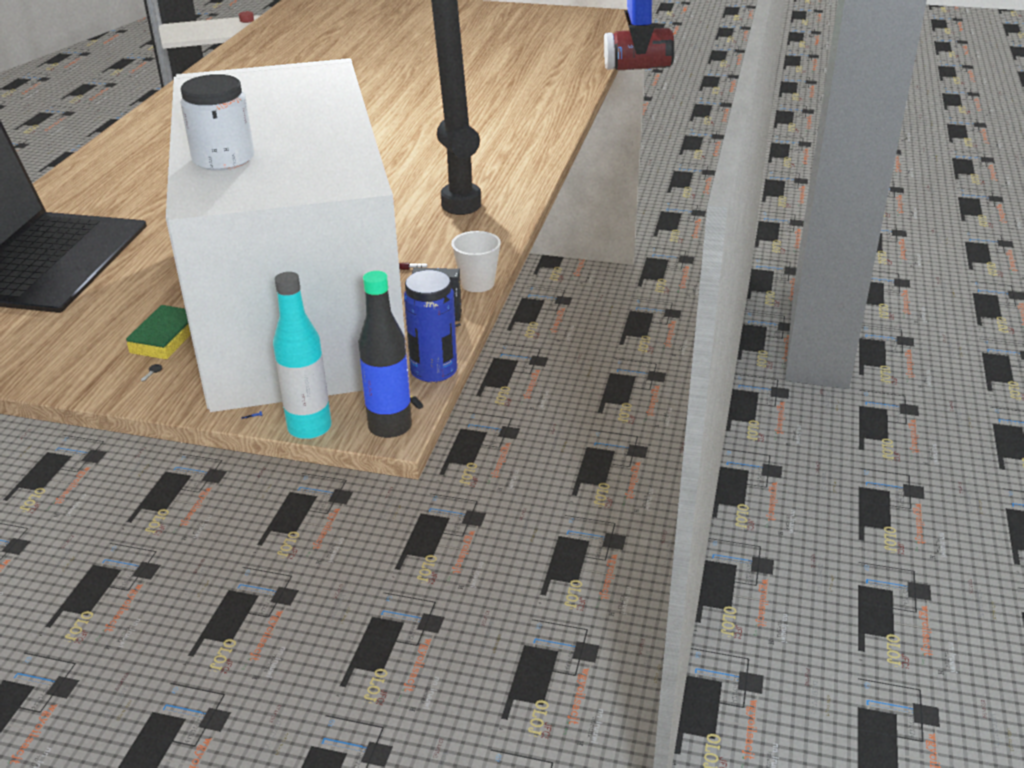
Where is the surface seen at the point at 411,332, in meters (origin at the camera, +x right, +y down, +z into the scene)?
(-0.139, -0.071, 1.547)

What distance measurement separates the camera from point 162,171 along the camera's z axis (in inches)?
85.77

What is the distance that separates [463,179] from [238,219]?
0.665 metres

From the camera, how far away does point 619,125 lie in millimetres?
3146

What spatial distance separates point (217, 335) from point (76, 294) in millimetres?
448

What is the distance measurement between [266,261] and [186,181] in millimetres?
157

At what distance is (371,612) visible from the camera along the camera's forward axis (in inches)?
89.05

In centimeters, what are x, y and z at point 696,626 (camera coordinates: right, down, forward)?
(36.7, 48.2, 221.8)

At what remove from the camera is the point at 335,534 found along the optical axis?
2.449 metres

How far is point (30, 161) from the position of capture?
4.069 m

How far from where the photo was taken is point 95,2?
16.864ft

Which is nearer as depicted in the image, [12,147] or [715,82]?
[12,147]

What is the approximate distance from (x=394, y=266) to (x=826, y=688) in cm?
120.8

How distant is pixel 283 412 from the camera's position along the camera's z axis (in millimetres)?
1539

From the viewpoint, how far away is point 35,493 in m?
2.575

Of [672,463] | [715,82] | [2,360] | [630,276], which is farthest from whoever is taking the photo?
[715,82]

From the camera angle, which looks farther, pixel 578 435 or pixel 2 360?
pixel 578 435
